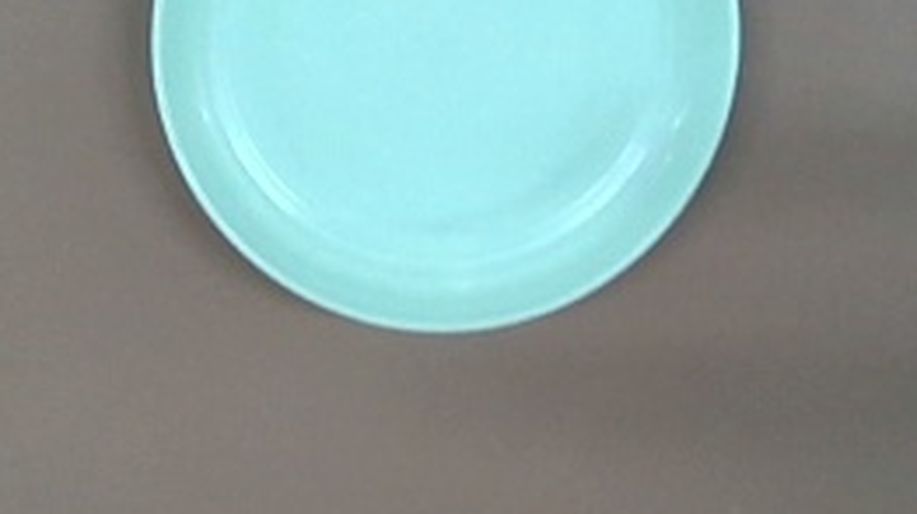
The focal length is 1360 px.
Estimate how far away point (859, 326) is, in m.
0.511
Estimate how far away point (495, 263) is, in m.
0.494
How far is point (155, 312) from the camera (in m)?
0.511
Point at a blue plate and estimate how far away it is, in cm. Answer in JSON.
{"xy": [442, 15], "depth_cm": 47.3}
